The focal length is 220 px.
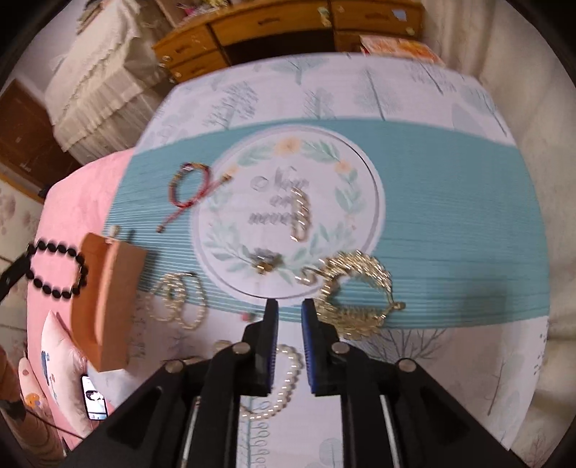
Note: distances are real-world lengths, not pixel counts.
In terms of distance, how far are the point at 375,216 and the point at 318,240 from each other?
5.6 cm

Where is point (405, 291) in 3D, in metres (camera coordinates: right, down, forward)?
(0.096, 0.036, 0.163)

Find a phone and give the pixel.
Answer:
(94,397)

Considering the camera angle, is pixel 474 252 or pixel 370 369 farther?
pixel 474 252

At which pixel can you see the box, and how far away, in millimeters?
[104,302], 179 millimeters

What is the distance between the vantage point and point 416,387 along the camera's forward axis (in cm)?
5.3

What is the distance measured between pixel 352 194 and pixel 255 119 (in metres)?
0.170

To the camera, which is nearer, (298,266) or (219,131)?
(298,266)

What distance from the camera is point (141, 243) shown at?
24.5cm

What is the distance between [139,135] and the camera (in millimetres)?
1088

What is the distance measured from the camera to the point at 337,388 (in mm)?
67

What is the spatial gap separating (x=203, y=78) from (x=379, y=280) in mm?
501

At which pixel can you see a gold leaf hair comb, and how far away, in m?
[356, 288], 0.173 m

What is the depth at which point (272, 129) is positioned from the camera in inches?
9.57

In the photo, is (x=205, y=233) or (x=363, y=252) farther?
(x=205, y=233)

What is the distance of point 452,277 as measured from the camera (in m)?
0.154

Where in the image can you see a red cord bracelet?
(190, 187)

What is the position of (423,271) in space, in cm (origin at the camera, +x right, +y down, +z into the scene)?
(11.5, 2.0, 16.3)

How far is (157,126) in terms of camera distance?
326 mm

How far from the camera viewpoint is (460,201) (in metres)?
0.168

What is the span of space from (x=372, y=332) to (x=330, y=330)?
0.084m

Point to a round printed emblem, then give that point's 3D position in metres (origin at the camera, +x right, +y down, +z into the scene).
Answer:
(288,223), at (-0.001, -0.023, 0.203)
